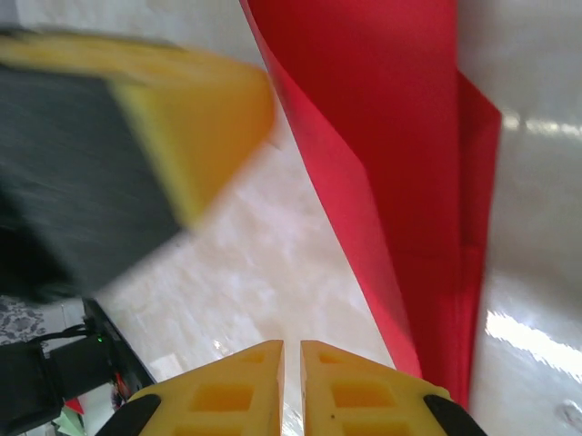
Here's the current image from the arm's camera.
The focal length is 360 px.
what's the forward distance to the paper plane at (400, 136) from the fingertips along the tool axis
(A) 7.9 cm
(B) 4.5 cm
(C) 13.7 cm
B
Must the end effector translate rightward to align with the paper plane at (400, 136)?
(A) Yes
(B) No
A
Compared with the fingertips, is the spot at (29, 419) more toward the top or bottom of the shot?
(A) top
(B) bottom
B
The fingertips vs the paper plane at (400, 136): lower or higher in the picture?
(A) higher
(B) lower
B
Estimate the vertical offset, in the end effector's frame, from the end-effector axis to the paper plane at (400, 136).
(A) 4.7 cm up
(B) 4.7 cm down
A
